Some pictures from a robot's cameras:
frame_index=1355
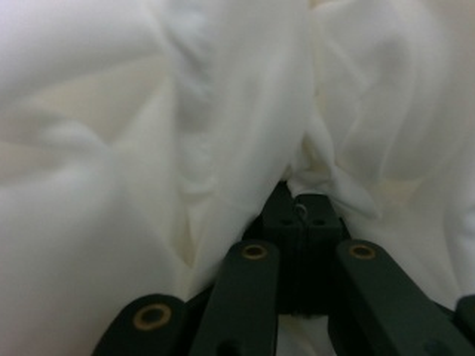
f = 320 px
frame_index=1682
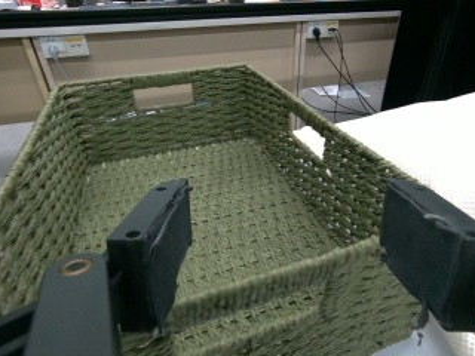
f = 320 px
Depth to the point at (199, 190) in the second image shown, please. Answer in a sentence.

The camera sees the point at (199, 190) in the second image shown at a depth of 41 centimeters.

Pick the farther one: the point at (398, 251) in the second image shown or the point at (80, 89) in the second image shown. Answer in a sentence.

Comparing how far the point at (398, 251) in the second image shown and the point at (80, 89) in the second image shown are from the camera, the farther is the point at (80, 89) in the second image shown.

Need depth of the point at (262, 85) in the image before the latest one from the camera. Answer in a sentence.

The depth of the point at (262, 85) in the image before the latest one is 9 centimeters.

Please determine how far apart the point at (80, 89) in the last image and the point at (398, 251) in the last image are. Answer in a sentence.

The real-world distance between the point at (80, 89) in the last image and the point at (398, 251) in the last image is approximately 44 centimeters.

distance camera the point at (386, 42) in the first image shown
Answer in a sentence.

The point at (386, 42) in the first image shown appears at a camera distance of 9 centimeters.

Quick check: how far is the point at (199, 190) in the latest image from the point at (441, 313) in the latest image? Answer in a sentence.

From the point at (199, 190) in the latest image to the point at (441, 313) in the latest image it is 35 centimeters.

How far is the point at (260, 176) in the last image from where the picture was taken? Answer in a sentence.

The camera is separated from the point at (260, 176) in the last image by 43 centimeters.

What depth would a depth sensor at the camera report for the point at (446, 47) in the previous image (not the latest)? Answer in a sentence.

The z-distance from the camera to the point at (446, 47) in the previous image (not the latest) is 8 centimeters.

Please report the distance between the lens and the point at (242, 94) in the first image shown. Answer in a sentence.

The distance between the lens and the point at (242, 94) in the first image shown is 9 centimeters.

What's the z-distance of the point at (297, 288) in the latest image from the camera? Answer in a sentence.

The picture puts the point at (297, 288) in the latest image at a depth of 16 centimeters.

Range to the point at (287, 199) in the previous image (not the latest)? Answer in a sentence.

The point at (287, 199) in the previous image (not the latest) is at a depth of 9 centimeters.

